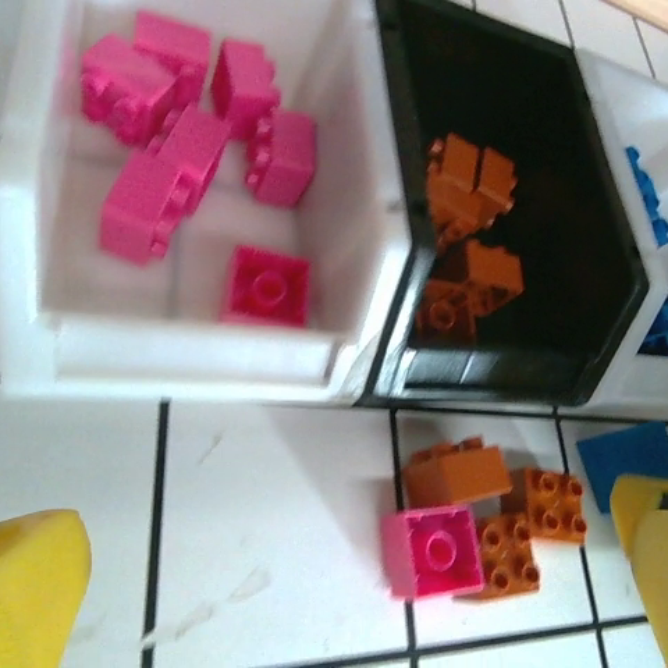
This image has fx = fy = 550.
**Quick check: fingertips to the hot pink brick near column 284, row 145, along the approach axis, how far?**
18.3 centimeters

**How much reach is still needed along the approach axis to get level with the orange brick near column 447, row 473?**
10.1 centimeters

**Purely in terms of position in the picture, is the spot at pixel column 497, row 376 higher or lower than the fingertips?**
Higher

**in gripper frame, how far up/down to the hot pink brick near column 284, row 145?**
Up: 4.1 centimeters

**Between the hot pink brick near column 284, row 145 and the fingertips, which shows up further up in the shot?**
The hot pink brick near column 284, row 145

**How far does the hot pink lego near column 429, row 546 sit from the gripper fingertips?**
12.9 centimeters

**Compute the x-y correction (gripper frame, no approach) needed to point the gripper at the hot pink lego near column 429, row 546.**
Right: 2.8 centimeters and down: 9.3 centimeters

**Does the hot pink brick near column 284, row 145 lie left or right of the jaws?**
Left

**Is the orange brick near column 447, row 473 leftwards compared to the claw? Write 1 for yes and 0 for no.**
0

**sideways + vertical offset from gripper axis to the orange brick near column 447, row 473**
Right: 3.6 centimeters and down: 7.2 centimeters

